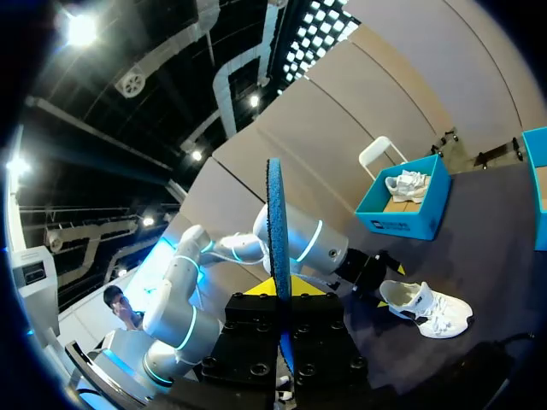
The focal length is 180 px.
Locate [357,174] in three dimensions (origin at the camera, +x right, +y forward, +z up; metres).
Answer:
(0.838, 1.953, 0.412)

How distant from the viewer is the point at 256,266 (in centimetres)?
196.4

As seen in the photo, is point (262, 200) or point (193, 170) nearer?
point (262, 200)

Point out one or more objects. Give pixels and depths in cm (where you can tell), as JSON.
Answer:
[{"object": "insole", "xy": [274, 257]}, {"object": "shoe", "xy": [425, 310], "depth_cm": 25.3}]

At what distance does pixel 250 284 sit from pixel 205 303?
2.018 ft

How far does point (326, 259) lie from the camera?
33.2cm

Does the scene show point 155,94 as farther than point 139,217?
No

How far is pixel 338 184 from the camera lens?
6.485 ft

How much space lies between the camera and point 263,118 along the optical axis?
1807 millimetres

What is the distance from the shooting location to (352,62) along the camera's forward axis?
1.49 metres

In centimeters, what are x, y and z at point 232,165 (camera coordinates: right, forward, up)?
(-51.7, 164.9, 43.2)

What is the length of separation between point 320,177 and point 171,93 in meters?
3.97

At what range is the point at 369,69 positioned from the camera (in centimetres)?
148.2

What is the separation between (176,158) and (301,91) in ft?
16.26

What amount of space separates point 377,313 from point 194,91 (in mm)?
5245

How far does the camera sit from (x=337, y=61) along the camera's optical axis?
151.9 centimetres

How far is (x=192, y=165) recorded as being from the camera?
5.20 meters

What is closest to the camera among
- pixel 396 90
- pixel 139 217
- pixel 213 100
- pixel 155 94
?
pixel 396 90
